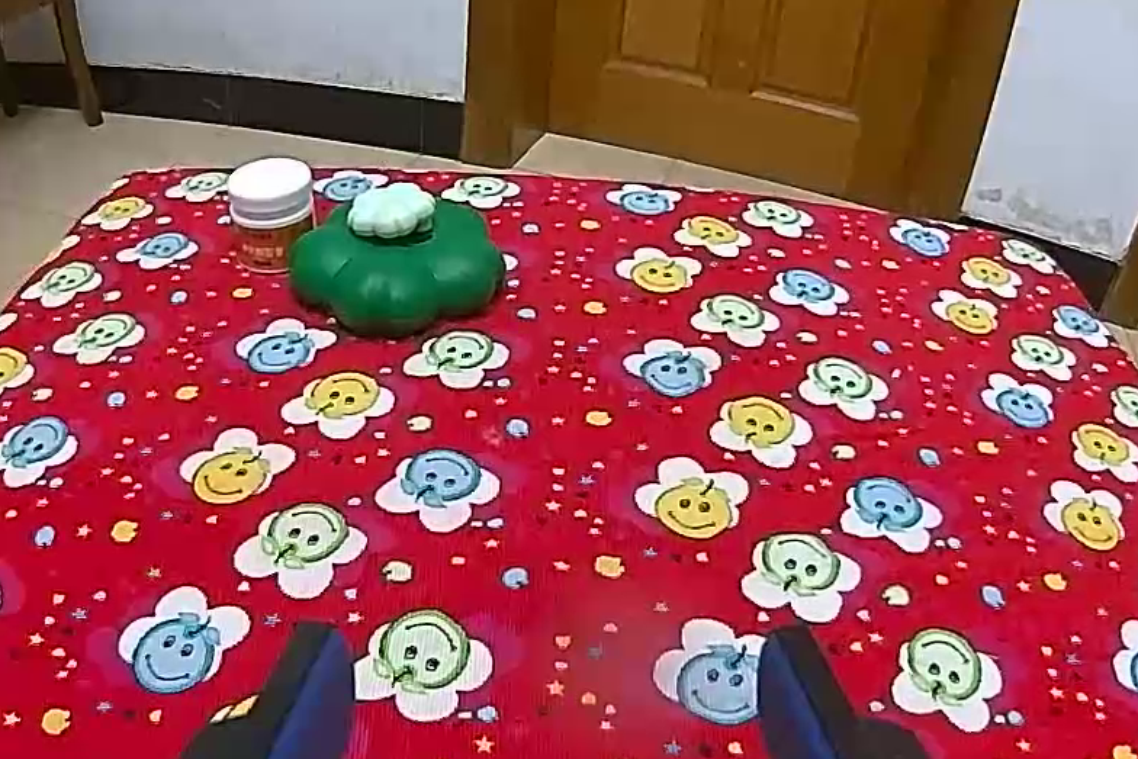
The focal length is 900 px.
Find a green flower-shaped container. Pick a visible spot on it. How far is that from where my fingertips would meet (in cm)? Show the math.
Where the fingertips would meet: pixel (564, 644), depth ≈ 13.1 cm
Green flower-shaped container: pixel (386, 286), depth ≈ 35.8 cm
Forward = object depth - fingertip depth = 35.8 - 13.1 = 22.7 cm
Right of the fingertips ≈ -7.3 cm
Down from the fingertips ≈ -8.6 cm
Distance = √(forward² + right² + down²) = √(22.7² + (-7.3)² + (-8.6)²) = 25.3 cm
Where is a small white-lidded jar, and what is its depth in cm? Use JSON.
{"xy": [266, 187], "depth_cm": 37.9}
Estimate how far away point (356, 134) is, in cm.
180.2
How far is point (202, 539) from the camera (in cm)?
27.1
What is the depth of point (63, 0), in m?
1.640
